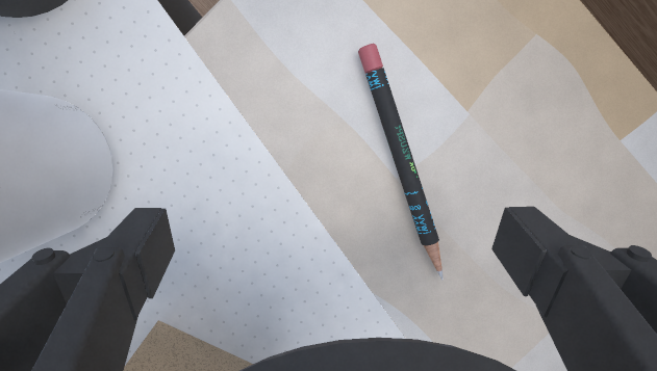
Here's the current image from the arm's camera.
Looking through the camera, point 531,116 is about 204 mm away.
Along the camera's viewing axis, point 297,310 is 207 mm out.
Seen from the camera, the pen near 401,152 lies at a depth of 190 mm.
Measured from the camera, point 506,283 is 218 mm away.
